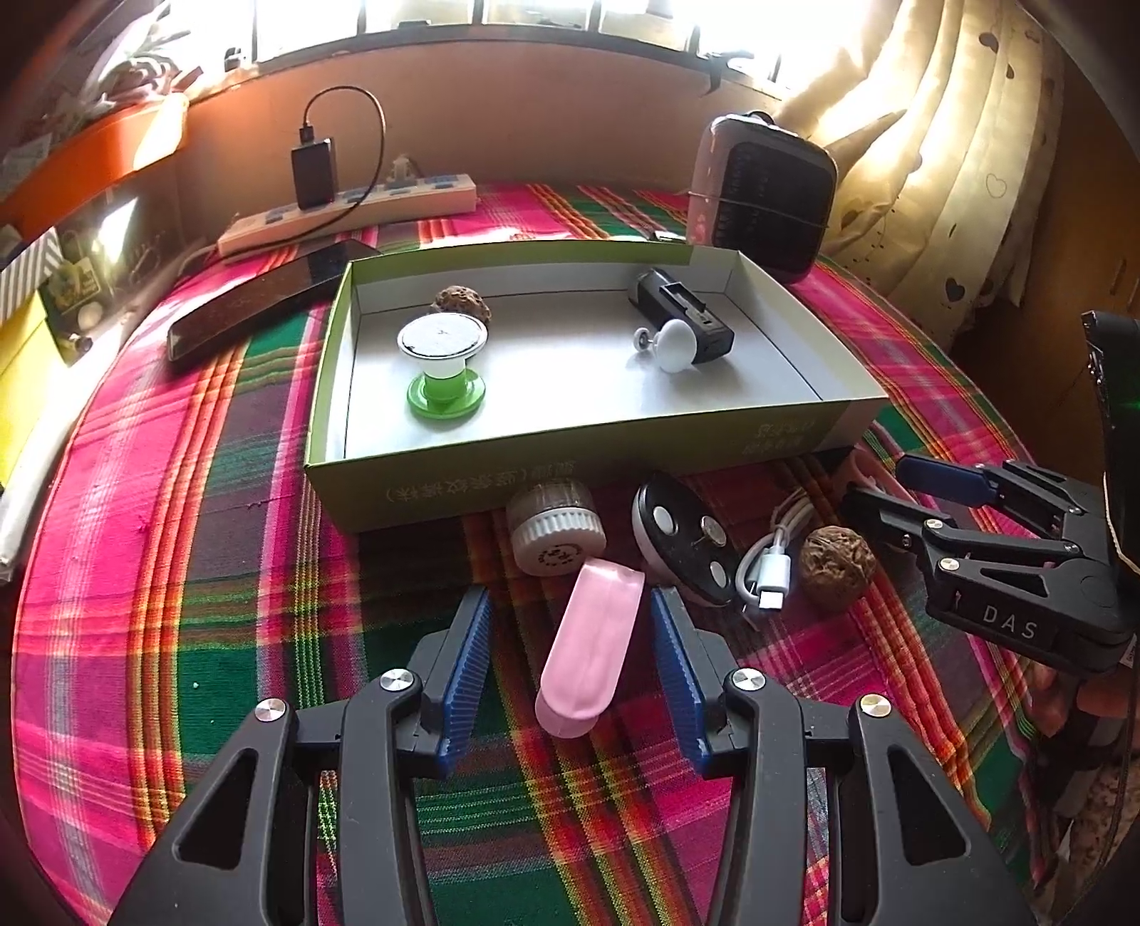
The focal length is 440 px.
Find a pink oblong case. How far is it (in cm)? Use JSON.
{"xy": [591, 641], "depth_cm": 10.1}
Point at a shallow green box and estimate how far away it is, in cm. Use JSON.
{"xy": [498, 485], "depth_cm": 13.6}
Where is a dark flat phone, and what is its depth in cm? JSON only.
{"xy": [263, 300], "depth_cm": 20.7}
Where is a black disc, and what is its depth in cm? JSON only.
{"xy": [683, 540], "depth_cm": 12.1}
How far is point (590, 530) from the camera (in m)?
0.118
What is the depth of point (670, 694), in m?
0.090
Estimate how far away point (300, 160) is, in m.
0.253
